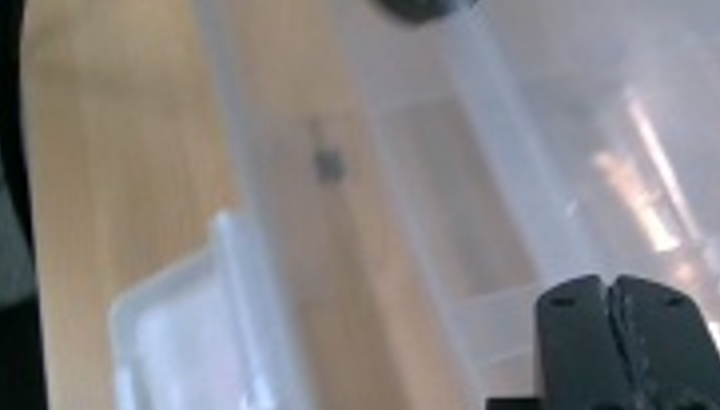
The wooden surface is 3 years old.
**Question:** What is the depth value of the surface at (360, 264) (cm)?
**Answer:** 34.8 cm

**Question:** How far away does the surface at (348, 312) sit from the point where this was shot (cm)?
**Answer:** 33.4 cm

**Question:** How far off is the point at (192, 388) from the surface at (5, 208) (cm)?
**Answer:** 106.4 cm

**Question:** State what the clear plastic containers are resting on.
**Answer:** The clear plastic containers are on a light wooden surface.

**Question:** Depth comparison between the point at (192, 388) and the surface at (137, 109): which is farther?
**Answer:** The surface at (137, 109)

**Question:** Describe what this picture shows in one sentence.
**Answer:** A blurry close-up shows clear plastic containers on a light wooden surface, with dark gripper fingers at the lower right.

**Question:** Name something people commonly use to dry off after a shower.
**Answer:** A towel

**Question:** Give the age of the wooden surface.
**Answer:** 3 years

